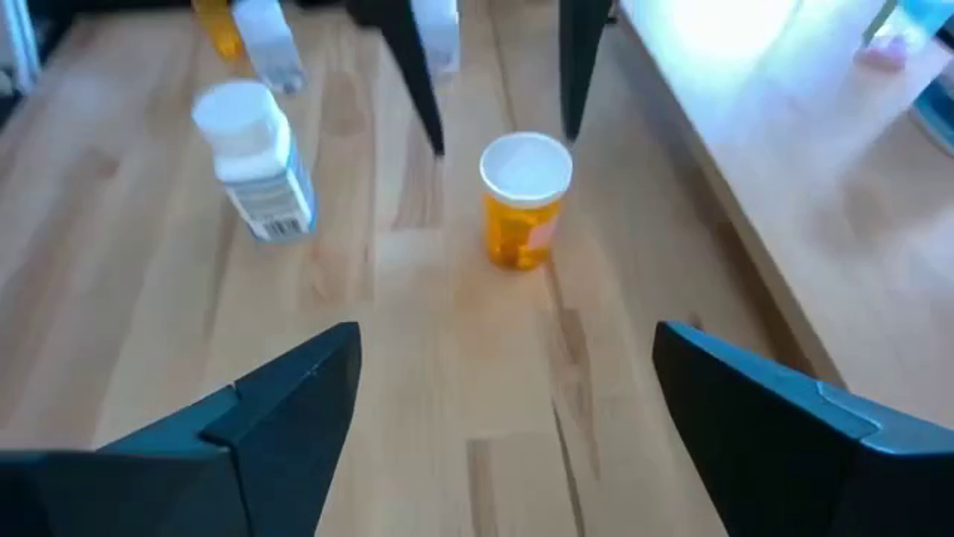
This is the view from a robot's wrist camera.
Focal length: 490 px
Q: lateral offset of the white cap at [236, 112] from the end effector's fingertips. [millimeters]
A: 128 mm left.
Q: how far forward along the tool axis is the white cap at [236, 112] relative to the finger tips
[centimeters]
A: Approx. 15.2 cm.
